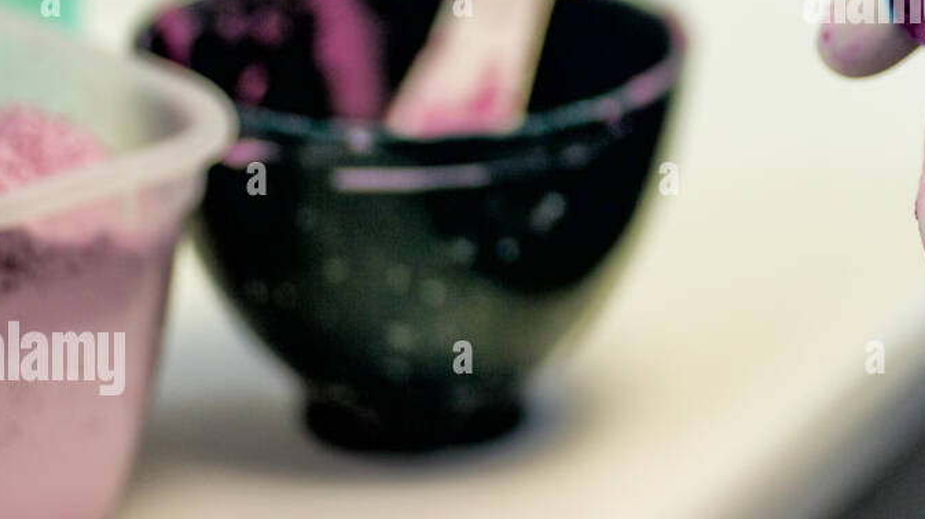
### How far back from the point at (147, 501) is the point at (764, 127) along the optical axis, in cm? Number only.
15.1

### From the black rubber mixing bowl at (418, 213), how far is the point at (147, 501), in cm? Number only.
9.3

### Give me the direct distance from the point at (419, 63) to the point at (764, 127). I need it in cm. Number only.
11.3

